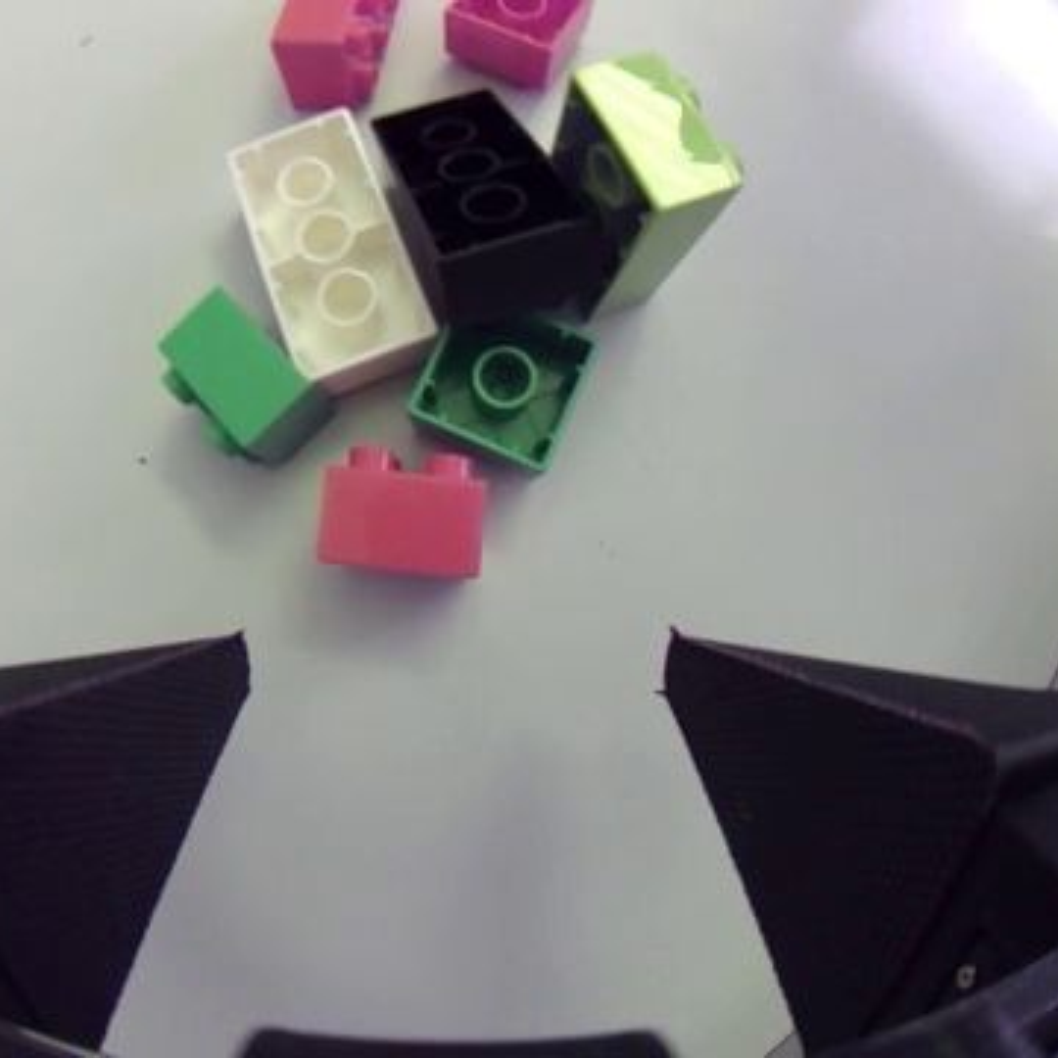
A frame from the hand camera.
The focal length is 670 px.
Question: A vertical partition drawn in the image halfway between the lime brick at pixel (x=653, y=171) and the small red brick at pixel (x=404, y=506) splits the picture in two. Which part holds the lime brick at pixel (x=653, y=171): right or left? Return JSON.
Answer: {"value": "right"}

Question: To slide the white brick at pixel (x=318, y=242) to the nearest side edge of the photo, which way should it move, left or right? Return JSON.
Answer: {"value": "left"}

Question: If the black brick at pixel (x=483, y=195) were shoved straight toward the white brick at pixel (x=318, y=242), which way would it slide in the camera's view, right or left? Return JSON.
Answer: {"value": "left"}

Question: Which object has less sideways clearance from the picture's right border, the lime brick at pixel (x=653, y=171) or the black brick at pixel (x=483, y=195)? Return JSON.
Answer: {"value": "the lime brick"}

